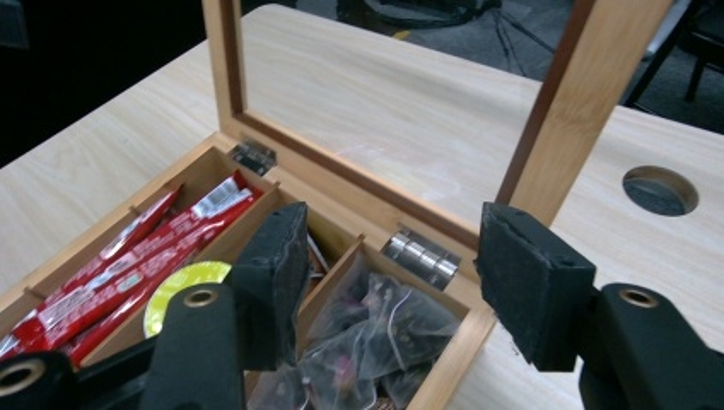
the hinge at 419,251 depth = 19.6 cm
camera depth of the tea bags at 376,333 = 18.1 cm
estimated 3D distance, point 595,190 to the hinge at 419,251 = 18.7 cm
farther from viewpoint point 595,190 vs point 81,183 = point 81,183
